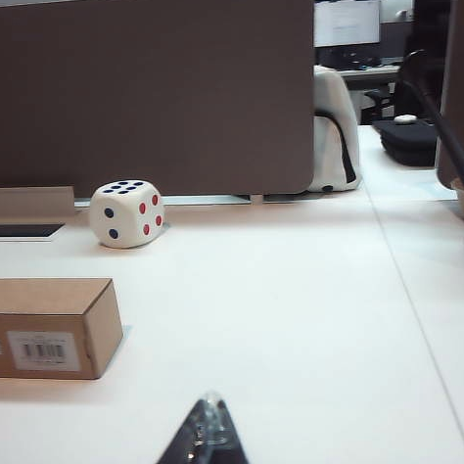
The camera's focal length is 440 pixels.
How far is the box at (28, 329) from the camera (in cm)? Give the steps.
Actual size ~ 9.1 cm
Edges: (28, 278), (28, 378)
Apparent size = 378 - 278 = 100 px
Distance from the camera = focal length * actual size / apparent size = 440 * 9.1 / 100 = 40.0 cm
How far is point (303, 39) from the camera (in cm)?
66.4
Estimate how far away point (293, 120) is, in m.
0.717
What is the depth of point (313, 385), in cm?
37.0
